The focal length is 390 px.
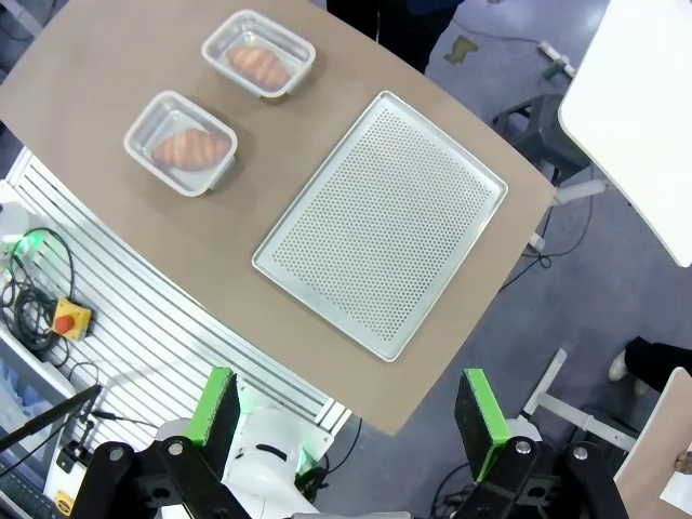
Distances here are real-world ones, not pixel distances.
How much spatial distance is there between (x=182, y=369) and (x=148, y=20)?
761mm

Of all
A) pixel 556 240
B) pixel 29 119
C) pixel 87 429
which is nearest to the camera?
pixel 29 119

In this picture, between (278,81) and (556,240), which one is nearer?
(278,81)

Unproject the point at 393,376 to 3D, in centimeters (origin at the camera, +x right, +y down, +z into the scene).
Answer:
(8.4, 19.9, 68.9)

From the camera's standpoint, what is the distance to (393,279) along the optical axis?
689 mm

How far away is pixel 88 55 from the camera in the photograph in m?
0.624

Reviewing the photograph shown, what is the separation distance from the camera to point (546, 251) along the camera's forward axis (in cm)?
169.9

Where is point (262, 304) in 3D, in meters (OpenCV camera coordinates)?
(-0.146, 0.064, 0.665)

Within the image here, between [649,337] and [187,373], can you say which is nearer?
[187,373]

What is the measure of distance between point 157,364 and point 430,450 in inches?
52.37

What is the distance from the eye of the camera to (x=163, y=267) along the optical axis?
0.646 meters

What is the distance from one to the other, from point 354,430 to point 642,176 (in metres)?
1.441

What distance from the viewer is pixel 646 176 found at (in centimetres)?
77.1

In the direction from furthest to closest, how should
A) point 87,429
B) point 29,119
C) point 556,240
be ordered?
point 556,240, point 87,429, point 29,119

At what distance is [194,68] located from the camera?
2.143 ft

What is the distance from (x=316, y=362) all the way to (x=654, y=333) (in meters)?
2.200

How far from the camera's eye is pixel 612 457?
1.385m

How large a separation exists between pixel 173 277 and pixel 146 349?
245 millimetres

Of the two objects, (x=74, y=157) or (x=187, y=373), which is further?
(x=187, y=373)

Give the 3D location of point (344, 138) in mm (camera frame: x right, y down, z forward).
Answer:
(-4, -229, 677)

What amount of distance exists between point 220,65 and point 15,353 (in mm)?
733

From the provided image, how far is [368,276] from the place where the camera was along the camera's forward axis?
0.684 meters

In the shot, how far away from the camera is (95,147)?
63.0cm
